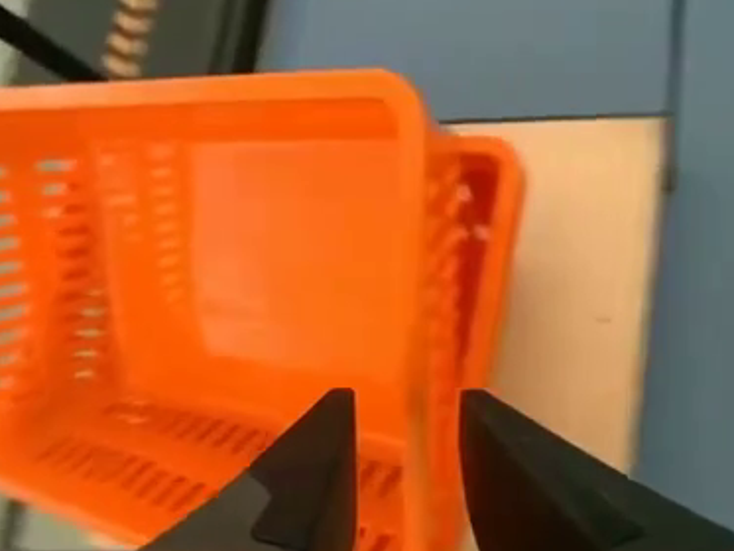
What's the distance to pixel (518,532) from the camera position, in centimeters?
7.5 cm
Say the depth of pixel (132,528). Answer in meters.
0.164 m
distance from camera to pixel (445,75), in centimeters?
28.7 cm
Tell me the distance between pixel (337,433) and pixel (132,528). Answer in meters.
0.110 m
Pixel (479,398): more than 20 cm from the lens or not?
no
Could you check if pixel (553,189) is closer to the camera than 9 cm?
no
